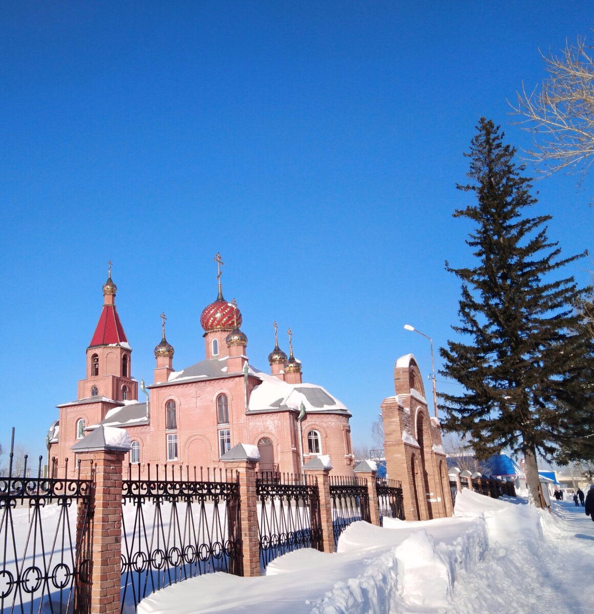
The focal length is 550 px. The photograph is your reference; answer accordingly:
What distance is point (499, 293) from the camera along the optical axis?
63.1ft

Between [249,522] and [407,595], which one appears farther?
[249,522]

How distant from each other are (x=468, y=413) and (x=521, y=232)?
667 centimetres

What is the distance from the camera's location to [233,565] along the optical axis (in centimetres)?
737

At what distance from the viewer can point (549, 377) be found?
1803 centimetres

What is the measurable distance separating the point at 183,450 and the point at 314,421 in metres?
7.16

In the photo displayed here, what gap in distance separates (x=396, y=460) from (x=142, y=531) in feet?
22.0

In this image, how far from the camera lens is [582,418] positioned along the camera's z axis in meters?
19.5

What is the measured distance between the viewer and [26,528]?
13.6 m

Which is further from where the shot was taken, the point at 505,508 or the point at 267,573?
the point at 505,508

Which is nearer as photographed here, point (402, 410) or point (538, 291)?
point (402, 410)

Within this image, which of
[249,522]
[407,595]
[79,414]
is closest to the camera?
[407,595]

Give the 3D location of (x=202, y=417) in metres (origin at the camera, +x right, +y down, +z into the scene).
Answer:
(-4.94, 5.80, 28.77)

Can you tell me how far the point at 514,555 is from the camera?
10.4 m

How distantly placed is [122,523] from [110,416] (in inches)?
1106

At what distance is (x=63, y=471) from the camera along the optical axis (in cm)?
3244

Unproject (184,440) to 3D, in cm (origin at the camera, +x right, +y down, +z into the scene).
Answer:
(-594, 702, 2894)

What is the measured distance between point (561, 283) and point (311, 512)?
13.4 meters

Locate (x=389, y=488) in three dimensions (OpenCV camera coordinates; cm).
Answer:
(236, 461, 1396)

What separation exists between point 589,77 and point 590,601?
22.2 feet

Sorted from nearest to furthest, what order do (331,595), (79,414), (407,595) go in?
(331,595) → (407,595) → (79,414)

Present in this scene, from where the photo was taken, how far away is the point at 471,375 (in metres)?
18.6

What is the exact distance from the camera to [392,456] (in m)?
14.9
